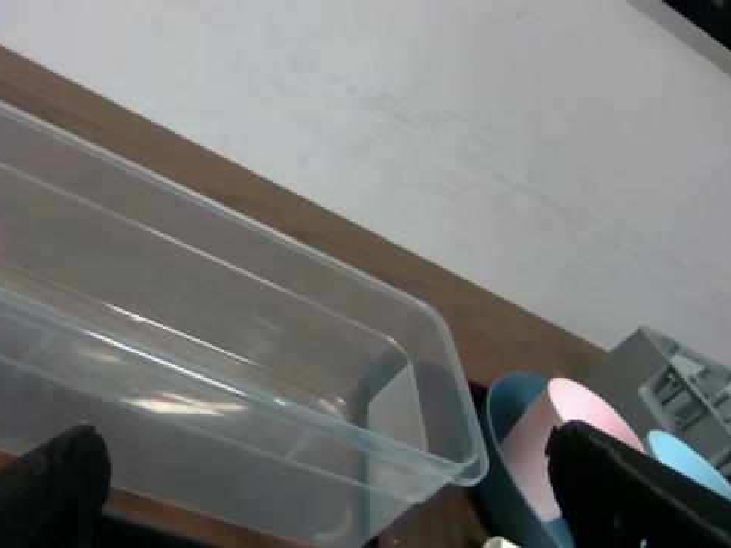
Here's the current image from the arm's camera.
Measured in 3D, the distance from point <183, 107> to point <200, 55> is 61 mm.
Measured in 3D, the distance from point <521, 52> to point <550, 340> is 361 mm.
Measured in 3D, the distance from point <178, 271> to point <500, 283> is 488 mm.
Given point <178, 271> and point <550, 340>, the farther one from the lens is point <550, 340>.
Along the camera's viewing axis, point <521, 52> is 538 mm out.
From the lens, point <183, 107> is about 547 mm away.
The estimated depth of point <200, 55> from the camera is 520 mm.
Point <189, 270> appears at a camera distance of 302 mm.
